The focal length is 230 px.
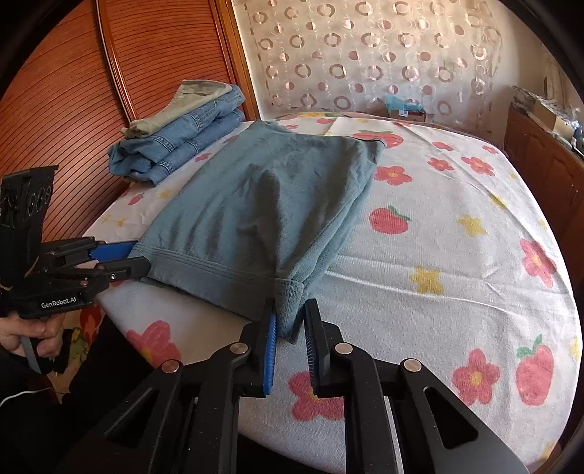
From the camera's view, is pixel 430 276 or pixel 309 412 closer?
pixel 309 412

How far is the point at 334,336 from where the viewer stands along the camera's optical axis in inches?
3.52

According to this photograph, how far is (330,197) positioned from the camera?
0.196m

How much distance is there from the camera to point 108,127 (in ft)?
1.793

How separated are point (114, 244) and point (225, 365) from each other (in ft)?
0.718

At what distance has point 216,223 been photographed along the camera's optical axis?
21.2 centimetres

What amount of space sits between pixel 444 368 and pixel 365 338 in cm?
5.3

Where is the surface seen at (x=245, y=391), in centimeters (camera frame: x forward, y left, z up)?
(6.8, 1.5, -4.7)

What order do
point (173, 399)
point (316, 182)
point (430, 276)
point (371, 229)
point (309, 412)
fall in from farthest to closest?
point (316, 182) → point (371, 229) → point (430, 276) → point (309, 412) → point (173, 399)

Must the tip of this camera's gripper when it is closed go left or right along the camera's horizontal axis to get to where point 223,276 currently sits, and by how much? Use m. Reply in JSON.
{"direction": "left", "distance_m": 0.050}

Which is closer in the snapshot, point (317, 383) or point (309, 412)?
point (317, 383)

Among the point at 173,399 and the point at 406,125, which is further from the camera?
the point at 406,125

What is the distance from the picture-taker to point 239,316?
0.496 ft

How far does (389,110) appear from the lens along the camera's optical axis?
142.4 cm

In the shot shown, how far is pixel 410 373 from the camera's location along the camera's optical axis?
0.208 ft

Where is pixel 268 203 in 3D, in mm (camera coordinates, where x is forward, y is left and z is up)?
(209, 19, 45)

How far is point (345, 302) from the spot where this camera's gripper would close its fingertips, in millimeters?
38

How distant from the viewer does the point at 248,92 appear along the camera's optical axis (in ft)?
5.967

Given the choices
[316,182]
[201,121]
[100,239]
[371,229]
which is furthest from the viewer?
[201,121]

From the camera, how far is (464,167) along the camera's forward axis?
9.07 inches

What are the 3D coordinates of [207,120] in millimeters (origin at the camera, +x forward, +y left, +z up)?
(376, 158, 257)

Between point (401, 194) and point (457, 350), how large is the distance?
0.157 meters

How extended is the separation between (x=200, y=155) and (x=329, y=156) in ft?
0.849

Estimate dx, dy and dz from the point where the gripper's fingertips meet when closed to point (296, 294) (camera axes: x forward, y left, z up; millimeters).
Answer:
(-4, -3, 13)

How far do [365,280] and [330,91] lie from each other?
2084mm

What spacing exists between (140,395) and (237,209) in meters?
0.189

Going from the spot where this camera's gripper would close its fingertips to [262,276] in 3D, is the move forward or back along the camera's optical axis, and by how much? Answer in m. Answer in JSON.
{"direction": "forward", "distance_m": 0.030}
